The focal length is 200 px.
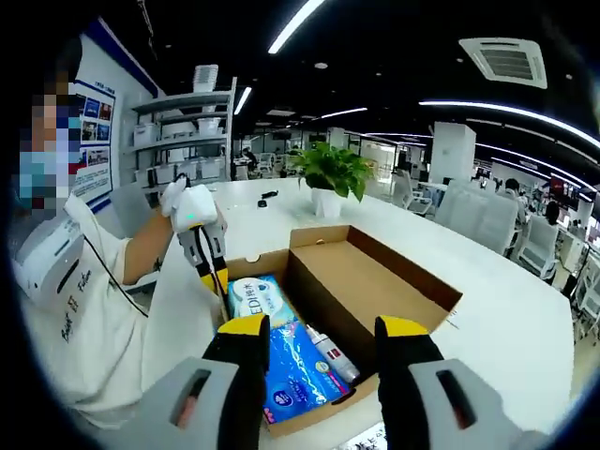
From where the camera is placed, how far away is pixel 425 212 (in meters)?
2.60

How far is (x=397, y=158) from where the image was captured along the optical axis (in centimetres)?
494.5

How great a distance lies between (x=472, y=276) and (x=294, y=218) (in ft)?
2.35

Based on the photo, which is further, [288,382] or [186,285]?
[186,285]

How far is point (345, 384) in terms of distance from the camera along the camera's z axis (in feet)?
0.56

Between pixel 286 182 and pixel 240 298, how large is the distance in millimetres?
1515

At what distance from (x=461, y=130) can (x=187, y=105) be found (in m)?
5.89

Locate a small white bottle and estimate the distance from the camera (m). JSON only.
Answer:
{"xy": [332, 354], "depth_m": 0.235}

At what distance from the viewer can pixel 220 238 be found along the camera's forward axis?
30.7 centimetres

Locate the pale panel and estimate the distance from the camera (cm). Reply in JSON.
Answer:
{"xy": [183, 291], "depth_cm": 35.6}

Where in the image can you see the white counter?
(506, 308)

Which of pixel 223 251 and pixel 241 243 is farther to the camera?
pixel 241 243

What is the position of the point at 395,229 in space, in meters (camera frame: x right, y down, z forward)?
(0.338, 0.002, 0.798)

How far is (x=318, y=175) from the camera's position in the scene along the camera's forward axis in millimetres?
774

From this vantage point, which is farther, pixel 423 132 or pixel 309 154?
pixel 423 132

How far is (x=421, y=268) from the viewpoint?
30.7 cm

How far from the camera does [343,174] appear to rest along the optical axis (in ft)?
2.52

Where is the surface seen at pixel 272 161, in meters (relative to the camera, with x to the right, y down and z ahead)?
(-1.275, -1.962, 5.462)

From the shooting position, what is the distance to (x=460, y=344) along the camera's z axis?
0.829 feet

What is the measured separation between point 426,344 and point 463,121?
19.359 ft

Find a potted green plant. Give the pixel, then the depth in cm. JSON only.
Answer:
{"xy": [328, 178], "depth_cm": 74.7}
